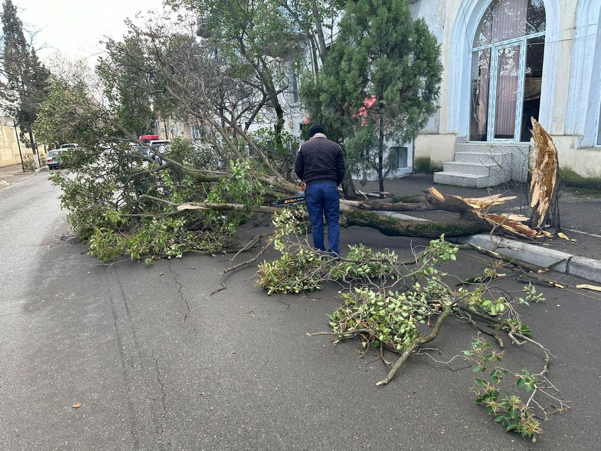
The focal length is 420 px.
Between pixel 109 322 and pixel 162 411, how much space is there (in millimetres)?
1829

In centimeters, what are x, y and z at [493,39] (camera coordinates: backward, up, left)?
(-1068, 468, -486)

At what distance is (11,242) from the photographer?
8.31 metres

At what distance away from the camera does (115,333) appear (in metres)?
4.16

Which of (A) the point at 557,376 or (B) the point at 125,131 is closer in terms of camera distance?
(A) the point at 557,376

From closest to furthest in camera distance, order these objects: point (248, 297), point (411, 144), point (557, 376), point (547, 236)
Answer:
point (557, 376) → point (248, 297) → point (547, 236) → point (411, 144)

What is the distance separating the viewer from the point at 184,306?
187 inches

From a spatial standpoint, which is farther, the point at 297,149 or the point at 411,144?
the point at 411,144

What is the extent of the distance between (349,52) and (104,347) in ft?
20.1

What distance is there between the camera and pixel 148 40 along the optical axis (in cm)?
866

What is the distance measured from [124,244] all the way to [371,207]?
3900mm

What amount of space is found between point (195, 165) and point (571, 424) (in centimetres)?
709

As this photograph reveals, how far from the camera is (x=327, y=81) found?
7602mm

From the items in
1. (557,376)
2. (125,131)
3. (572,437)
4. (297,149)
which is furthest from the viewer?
(297,149)

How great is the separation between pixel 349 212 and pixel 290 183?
3.93 feet

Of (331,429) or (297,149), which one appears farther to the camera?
(297,149)

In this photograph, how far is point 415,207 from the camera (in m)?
6.96

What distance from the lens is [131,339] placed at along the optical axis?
4020mm

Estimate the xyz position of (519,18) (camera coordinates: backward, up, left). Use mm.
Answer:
(-9969, 4853, -5139)

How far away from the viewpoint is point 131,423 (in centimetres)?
283

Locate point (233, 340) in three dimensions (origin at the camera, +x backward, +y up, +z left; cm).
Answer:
(-390, -105, 61)

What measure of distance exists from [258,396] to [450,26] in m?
11.1

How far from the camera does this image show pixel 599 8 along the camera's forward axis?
8.09 metres
